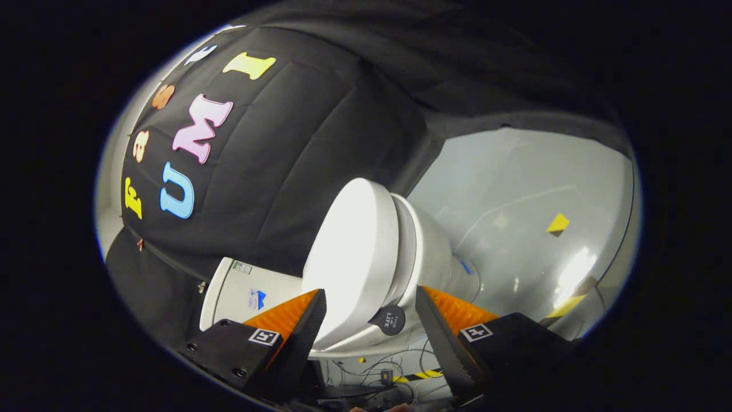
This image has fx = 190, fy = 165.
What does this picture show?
It is a fisheye view past two gripper fingers towards a white object that looks like a toilet, with black cloth and a shiny grey floor around it.

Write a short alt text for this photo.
A gripper with black and orange fingers in front of a white, toilet-like fixture.

Tell me the distance from the viewpoint to the spot at [390, 149]. Report lengths in inches.
It's roughly 32.3 in from the lens.

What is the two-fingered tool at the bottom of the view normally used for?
It is used for grasping and holding objects.

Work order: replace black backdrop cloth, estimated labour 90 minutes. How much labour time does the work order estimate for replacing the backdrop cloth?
The work order estimates 90 minutes.

Say the depth of the tank seen at [240, 292]. Report lengths in inches.
Its depth is about 15.4 in.

